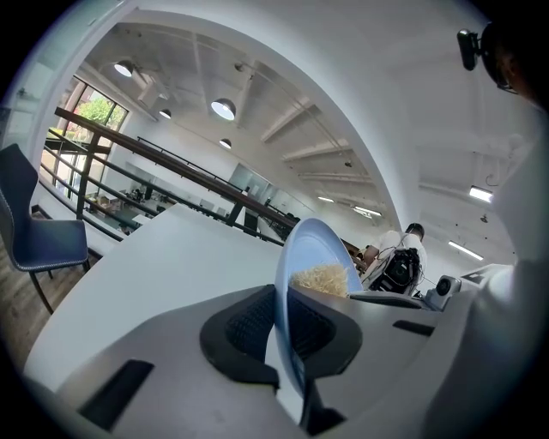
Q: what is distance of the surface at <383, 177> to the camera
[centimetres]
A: 148.6 cm
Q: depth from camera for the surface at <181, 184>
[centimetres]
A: 501.7 cm
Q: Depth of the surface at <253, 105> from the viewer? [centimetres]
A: 350.7 cm
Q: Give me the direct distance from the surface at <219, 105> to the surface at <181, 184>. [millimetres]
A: 4530 mm
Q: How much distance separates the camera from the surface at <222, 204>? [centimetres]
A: 600.1 cm
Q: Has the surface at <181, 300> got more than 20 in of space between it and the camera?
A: No
